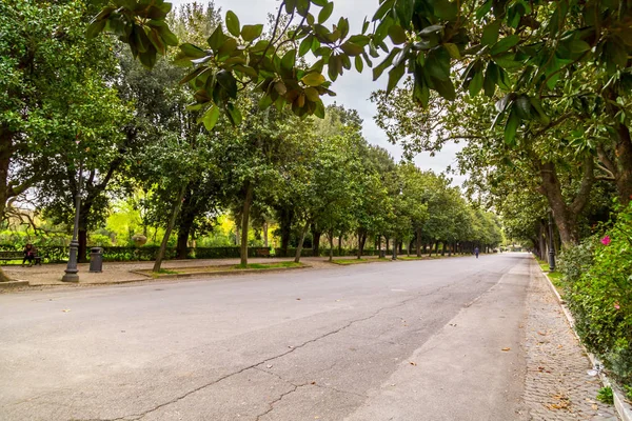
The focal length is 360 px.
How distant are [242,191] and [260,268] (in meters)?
5.40

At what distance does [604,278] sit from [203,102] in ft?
15.7

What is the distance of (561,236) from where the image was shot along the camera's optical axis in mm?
15594

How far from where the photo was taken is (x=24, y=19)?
1132cm

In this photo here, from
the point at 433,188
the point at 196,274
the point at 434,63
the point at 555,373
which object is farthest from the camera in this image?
the point at 433,188

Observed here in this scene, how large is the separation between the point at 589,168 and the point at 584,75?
644 cm

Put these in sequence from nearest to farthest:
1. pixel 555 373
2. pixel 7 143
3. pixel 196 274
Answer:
pixel 555 373, pixel 7 143, pixel 196 274

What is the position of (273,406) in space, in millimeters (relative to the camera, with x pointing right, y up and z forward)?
(-438, -2019, 3717)

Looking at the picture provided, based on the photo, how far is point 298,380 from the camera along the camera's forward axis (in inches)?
174

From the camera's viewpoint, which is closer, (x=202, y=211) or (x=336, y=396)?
(x=336, y=396)

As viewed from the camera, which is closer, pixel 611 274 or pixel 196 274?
pixel 611 274

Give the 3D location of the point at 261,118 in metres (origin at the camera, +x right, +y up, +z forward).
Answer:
(-3.06, 5.20, 20.41)

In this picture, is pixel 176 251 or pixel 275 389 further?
pixel 176 251

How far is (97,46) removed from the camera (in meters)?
13.7

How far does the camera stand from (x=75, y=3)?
12.3 metres

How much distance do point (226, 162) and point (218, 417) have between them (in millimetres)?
18220

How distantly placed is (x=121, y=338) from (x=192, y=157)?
39.8 ft

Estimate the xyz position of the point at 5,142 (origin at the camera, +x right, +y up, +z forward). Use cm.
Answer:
(-1120, 245, 1305)

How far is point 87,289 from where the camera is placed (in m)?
12.1

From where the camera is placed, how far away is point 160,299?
9953 mm

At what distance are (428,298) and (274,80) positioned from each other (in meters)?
11.1

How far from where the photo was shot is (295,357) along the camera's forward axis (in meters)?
5.27

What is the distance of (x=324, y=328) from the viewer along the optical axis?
276 inches
